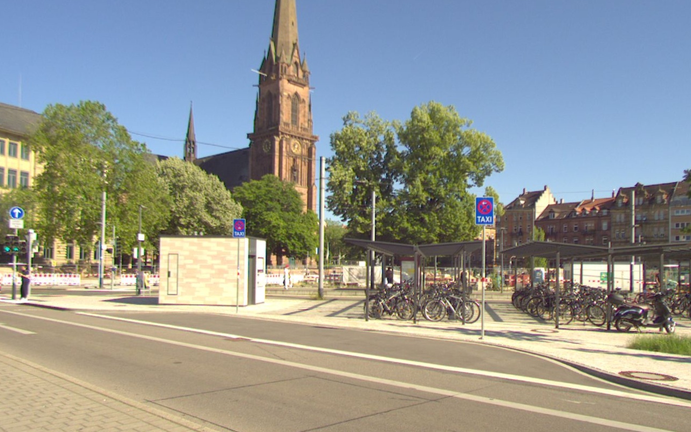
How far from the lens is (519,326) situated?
16248mm

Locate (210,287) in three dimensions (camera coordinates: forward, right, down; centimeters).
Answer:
(2245, -554, 289)

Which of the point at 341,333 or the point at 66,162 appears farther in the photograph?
the point at 66,162

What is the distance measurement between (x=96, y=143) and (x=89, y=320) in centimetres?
5561

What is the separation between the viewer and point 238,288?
2223cm

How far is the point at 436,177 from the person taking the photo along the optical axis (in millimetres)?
58607

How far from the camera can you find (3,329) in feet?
45.6

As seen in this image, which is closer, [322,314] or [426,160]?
[322,314]

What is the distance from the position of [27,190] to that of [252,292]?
5309cm

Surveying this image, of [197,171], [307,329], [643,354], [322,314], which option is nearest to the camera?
[643,354]

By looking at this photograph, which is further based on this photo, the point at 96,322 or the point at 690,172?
the point at 96,322

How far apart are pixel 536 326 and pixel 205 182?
211 feet

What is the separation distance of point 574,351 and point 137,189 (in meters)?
62.2

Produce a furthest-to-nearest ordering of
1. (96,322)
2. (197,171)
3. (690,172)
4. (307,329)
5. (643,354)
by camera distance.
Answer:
1. (197,171)
2. (96,322)
3. (307,329)
4. (690,172)
5. (643,354)

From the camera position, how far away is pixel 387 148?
6650 cm

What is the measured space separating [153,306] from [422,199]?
37334 millimetres

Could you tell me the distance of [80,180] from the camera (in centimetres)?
6185

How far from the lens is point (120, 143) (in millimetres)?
67259

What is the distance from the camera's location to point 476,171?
5941 centimetres

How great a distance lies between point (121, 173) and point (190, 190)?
38.0 feet

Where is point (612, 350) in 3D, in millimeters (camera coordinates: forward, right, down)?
(10852, 5632, 2739)

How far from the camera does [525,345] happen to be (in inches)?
440

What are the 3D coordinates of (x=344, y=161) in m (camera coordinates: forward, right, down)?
(67.24, -0.02, -6.51)
